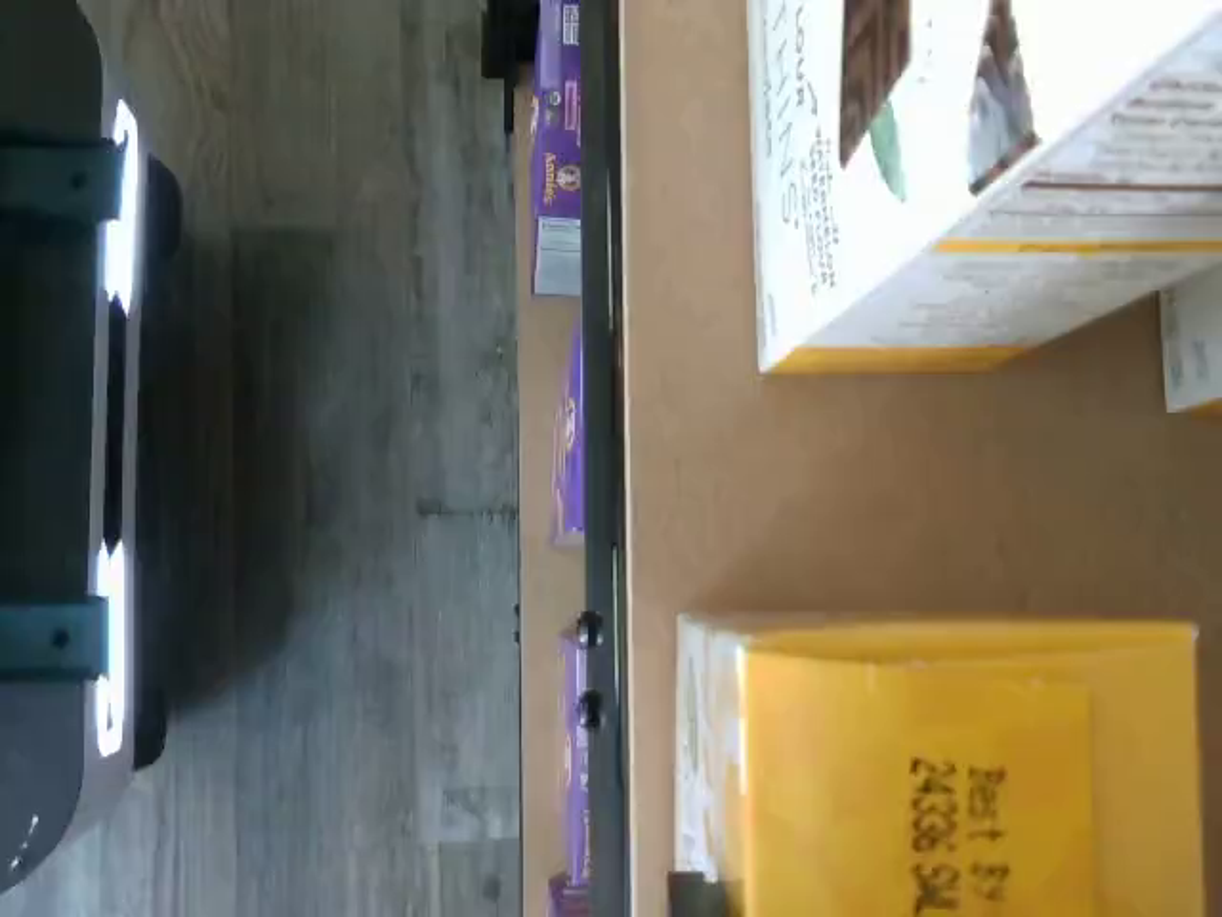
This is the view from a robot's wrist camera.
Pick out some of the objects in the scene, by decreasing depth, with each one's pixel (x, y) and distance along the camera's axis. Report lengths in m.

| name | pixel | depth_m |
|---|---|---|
| purple box | [568, 486] | 0.741 |
| purple box | [556, 102] | 0.728 |
| purple box | [573, 658] | 0.723 |
| white box | [940, 184] | 0.151 |

